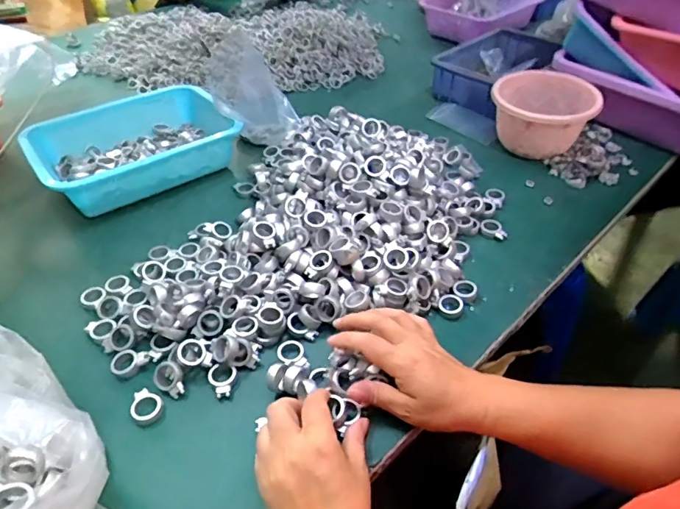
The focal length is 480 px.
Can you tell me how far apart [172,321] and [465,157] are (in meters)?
0.46

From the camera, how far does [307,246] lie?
1.741 feet

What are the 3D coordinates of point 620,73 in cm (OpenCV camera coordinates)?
(38.0, -24.6, 65.0)

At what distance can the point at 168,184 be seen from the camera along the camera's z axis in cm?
64.8

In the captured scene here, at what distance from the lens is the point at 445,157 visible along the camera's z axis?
2.272ft

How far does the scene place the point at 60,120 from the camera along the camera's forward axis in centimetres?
67.1

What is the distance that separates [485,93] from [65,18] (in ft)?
7.24

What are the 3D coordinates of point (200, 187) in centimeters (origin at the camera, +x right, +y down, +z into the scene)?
(-19.6, -9.5, 67.4)

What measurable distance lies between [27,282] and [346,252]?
38.6cm

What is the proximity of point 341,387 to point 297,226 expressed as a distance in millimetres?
186

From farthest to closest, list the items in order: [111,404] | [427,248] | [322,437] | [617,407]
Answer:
[427,248], [111,404], [617,407], [322,437]

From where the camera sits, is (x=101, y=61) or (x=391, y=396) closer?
(x=391, y=396)

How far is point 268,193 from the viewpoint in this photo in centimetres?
62.1

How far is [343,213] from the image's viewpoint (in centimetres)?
53.9

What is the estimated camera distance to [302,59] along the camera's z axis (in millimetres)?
887

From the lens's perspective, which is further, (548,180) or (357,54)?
(357,54)

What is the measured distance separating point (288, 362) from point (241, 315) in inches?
2.72

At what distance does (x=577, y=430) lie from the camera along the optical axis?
1.242 feet

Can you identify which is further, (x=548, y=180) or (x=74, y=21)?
(x=74, y=21)

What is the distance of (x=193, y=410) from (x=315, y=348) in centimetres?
12.5

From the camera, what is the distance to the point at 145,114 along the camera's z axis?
29.06 inches

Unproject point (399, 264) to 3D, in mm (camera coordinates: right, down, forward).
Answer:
(61, 10, 496)

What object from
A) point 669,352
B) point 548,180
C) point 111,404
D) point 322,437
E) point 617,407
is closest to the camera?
point 322,437
